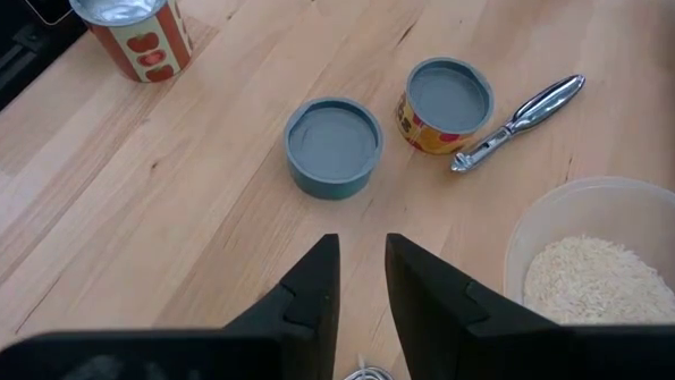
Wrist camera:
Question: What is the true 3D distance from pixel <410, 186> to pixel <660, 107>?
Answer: About 9.4 inches, straight-line.

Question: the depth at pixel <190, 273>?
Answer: The camera is 9.2 inches from pixel <190, 273>.

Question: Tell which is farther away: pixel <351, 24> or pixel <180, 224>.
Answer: pixel <351, 24>

